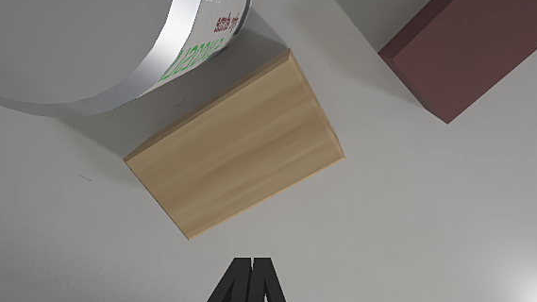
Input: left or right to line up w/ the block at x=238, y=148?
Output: left
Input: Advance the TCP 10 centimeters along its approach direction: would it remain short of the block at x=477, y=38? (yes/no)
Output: no
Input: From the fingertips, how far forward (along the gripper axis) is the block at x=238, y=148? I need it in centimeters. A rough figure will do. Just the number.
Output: 7
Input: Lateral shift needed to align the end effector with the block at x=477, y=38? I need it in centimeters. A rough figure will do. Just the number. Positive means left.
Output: -8
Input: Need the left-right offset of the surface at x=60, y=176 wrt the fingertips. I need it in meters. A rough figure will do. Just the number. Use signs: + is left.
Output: +0.12
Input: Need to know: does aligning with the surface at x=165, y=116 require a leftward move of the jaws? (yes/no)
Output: yes
